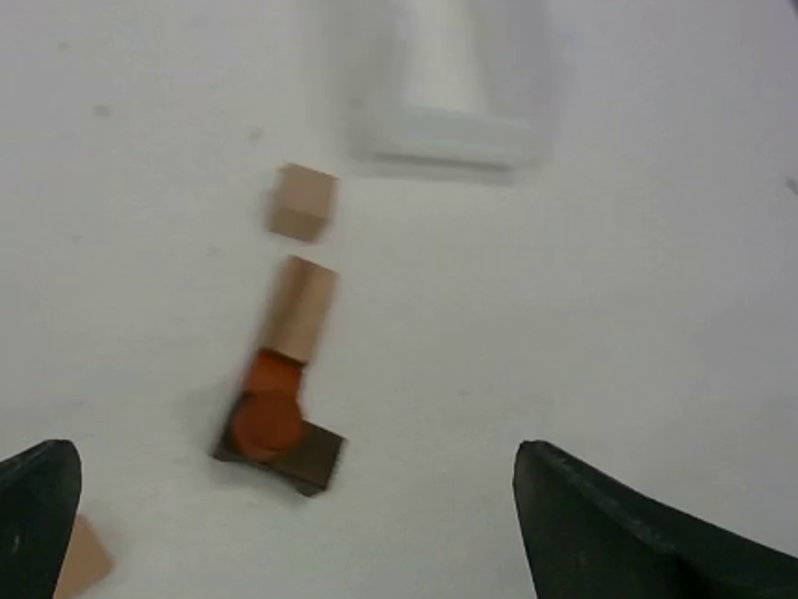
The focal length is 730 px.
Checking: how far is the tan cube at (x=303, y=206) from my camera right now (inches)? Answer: The tan cube at (x=303, y=206) sits about 16 in away.
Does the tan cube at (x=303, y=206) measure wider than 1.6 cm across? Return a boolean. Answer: true
